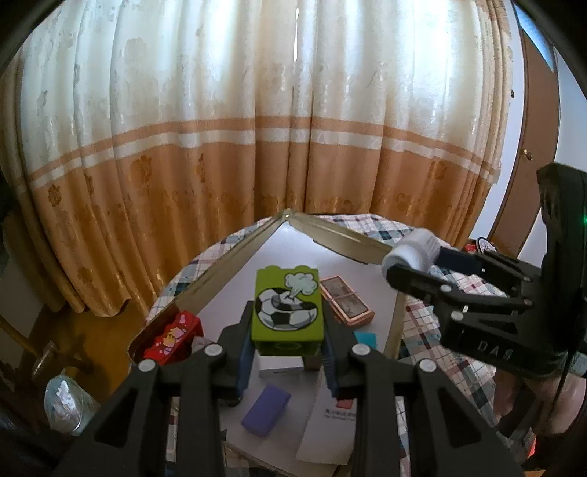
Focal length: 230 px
shallower of pixel x=429, y=97 and pixel x=345, y=370: pixel x=345, y=370
depth at pixel x=363, y=325: 0.233 meters
pixel x=444, y=207 depth from viewpoint: 0.678 meters
Euclidean distance pixel x=425, y=96 to pixel x=363, y=325: 0.696 meters
proximity winner pixel x=251, y=203 vs pixel x=331, y=128: pixel x=331, y=128
depth to pixel x=425, y=96: 0.469 meters
spatial distance pixel x=251, y=203 to pixel x=345, y=370: 0.548 meters
distance from pixel x=444, y=207 to pixel x=429, y=97: 0.405 meters
